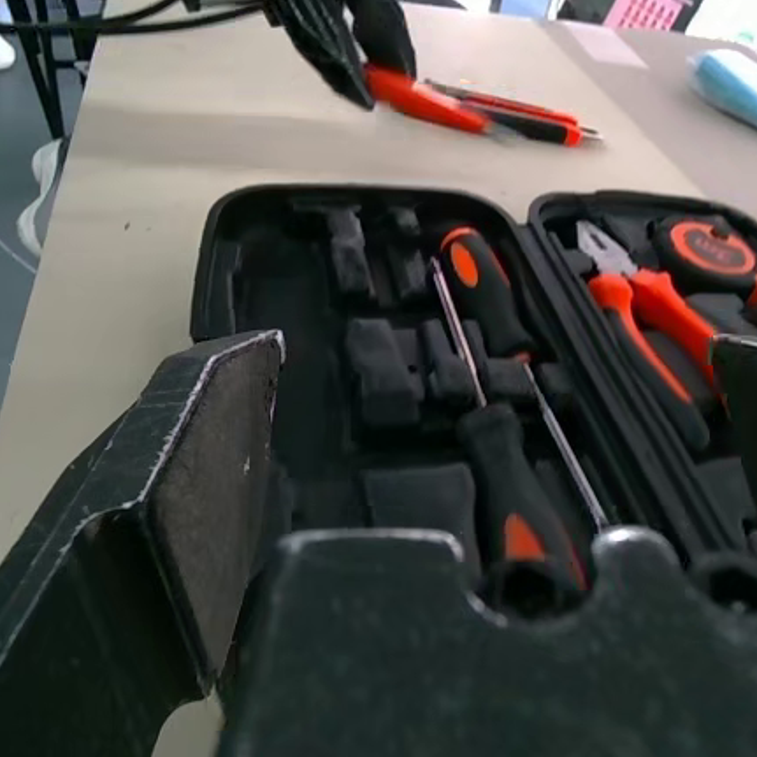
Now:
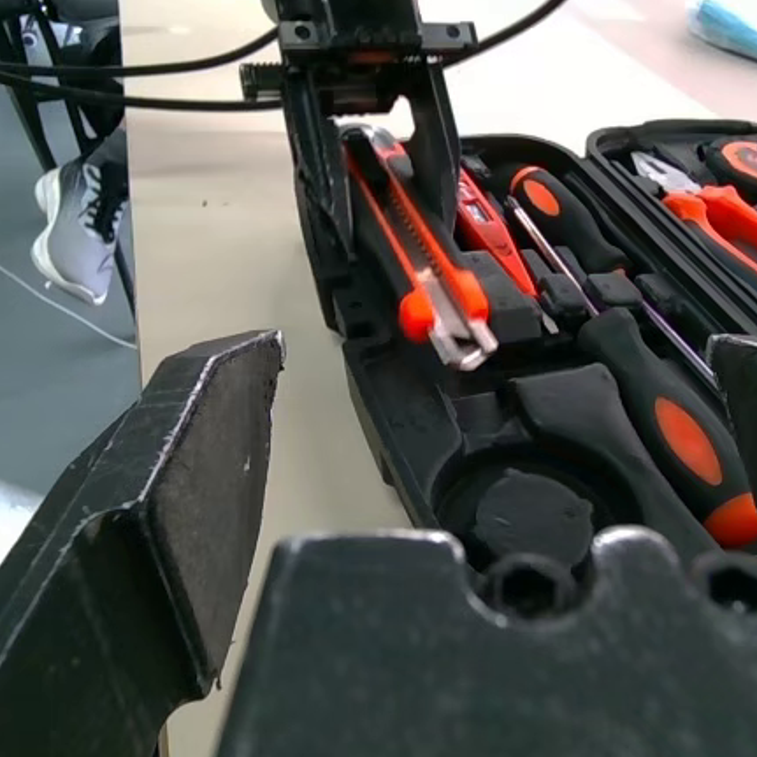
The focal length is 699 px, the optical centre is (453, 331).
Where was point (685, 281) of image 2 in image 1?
[585, 378]
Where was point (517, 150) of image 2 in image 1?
[457, 206]
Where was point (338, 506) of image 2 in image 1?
hidden
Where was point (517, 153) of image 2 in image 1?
[456, 210]
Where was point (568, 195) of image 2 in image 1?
[493, 264]
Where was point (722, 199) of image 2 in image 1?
[653, 286]
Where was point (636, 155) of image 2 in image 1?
[581, 224]
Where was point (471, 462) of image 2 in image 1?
hidden
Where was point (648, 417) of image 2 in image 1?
[497, 533]
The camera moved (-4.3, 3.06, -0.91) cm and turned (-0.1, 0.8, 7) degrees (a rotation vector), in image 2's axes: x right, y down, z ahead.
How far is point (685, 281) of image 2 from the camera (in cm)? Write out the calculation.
Same point in image 1: (585, 378)
Lens distortion: small
Without the rotation = (585, 378) rotated by (0.1, -0.8, -7) degrees = (580, 361)
Shift in x = 580 - 685 = -105 px
Pixels from centre = 580 - 453 = 127 px
Depth = (focal length * move right - pixels from centre * move ahead) / shift = (699 * (-4.3) - 127 * (-0.91)) / (-105) = (-3005.7 - (-115.57)) / (-105) = -2890.13 / (-105) = 27.5 cm
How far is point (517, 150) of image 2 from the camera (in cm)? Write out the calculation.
Same point in image 1: (457, 206)
Lens distortion: small
Without the rotation = (457, 206) rotated by (0.1, -0.8, -7) degrees = (432, 206)
Shift in x = 432 - 517 = -85 px
Pixels from centre = 432 - 453 = -21 px
Depth = (focal length * move right - pixels from centre * move ahead) / shift = (699 * (-4.3) - (-21) * (-0.91)) / (-85) = (-3005.7 - 19.11) / (-85) = -3024.81 / (-85) = 35.6 cm
